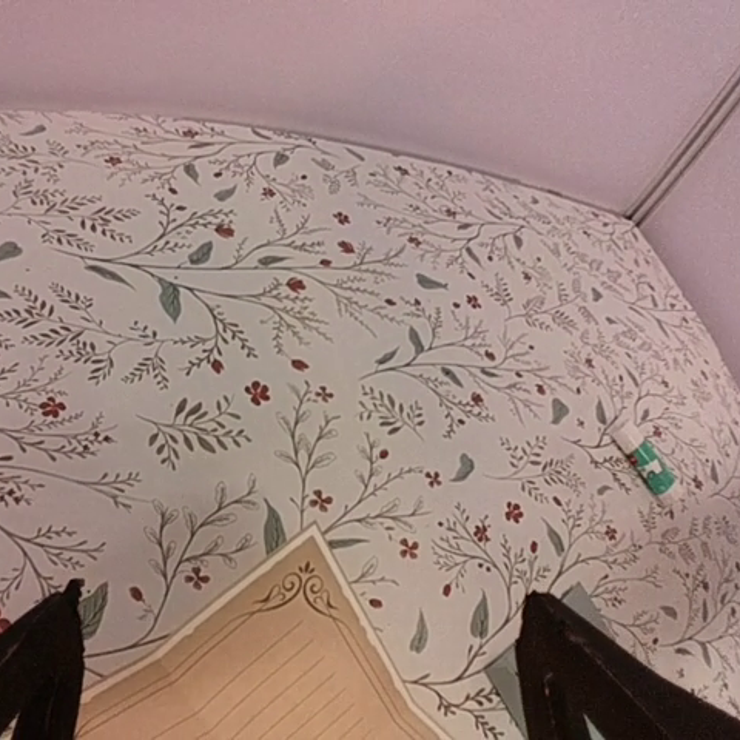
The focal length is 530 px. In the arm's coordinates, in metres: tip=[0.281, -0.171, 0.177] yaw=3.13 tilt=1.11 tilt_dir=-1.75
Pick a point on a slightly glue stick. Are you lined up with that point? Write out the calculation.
Slightly glue stick: pixel (645, 458)
Spot straight below the gripper: (205, 660)
Gap right in the image ≈ 0.374 m
Gap up in the image ≈ 0.150 m
Image right, in the arm's axes = (cos(yaw), sin(yaw)) = (cos(3.13), sin(3.13)) = (-1.000, 0.012)
Image up, in the arm's axes = (-sin(yaw), cos(yaw)) = (-0.012, -1.000)
Move = gap right * image right + gap up * image up = 0.374 * (-1.000, 0.012) + 0.150 * (-0.012, -1.000) = (-0.376, -0.146) m
New position = tip + move = (0.281, -0.171) + (-0.376, -0.146) = (-0.095, -0.317) m
Length of the move = sqrt((-0.376)^2 + (-0.146)^2) = 0.403 m
Lined up (within 0.02 m)? 0.403 >= 0.02, so no
